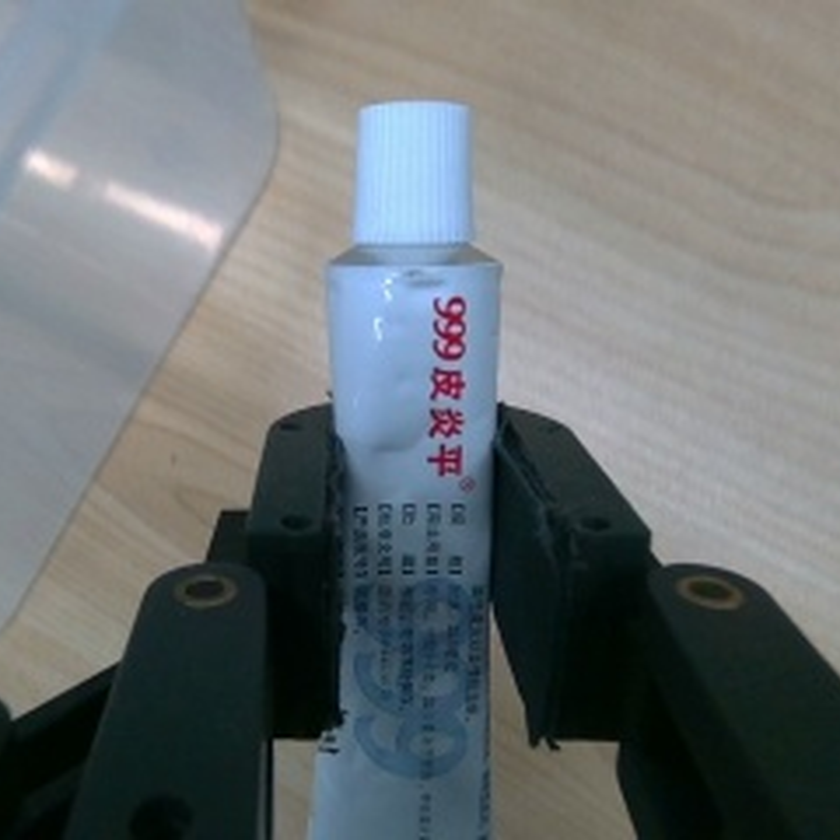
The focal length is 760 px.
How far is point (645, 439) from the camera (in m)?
0.177
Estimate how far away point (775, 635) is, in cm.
6.5
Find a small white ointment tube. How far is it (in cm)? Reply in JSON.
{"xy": [414, 285], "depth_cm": 8.4}
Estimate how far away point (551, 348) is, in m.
0.182
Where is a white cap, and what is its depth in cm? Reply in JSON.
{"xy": [414, 197], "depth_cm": 8.7}
